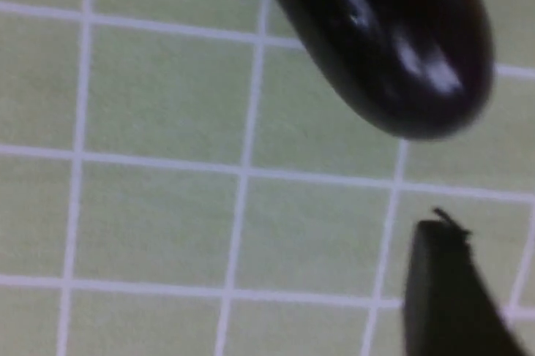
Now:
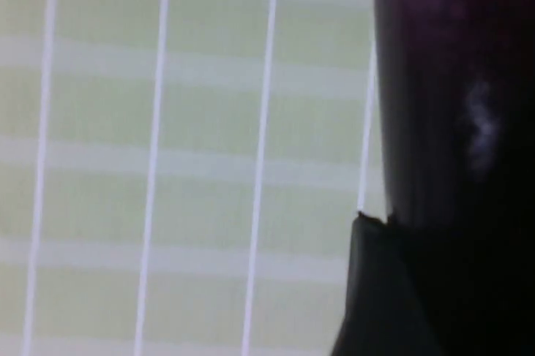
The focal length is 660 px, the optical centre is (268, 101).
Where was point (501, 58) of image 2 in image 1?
moved
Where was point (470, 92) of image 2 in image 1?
moved
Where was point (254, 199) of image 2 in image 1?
[79, 193]
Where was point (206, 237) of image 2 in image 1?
[1, 247]
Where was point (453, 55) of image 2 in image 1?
moved
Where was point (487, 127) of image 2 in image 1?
moved
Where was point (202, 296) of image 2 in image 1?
out of view
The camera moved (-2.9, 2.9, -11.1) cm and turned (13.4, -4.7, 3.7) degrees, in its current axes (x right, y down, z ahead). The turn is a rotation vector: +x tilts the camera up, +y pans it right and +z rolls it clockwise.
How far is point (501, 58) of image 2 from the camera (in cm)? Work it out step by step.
Same point in image 1: it moved, so can't triangulate
Depth by eye ≈ 9.9 cm
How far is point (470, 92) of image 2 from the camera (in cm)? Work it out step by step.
Same point in image 1: it moved, so can't triangulate
Depth by eye ≈ 9.9 cm
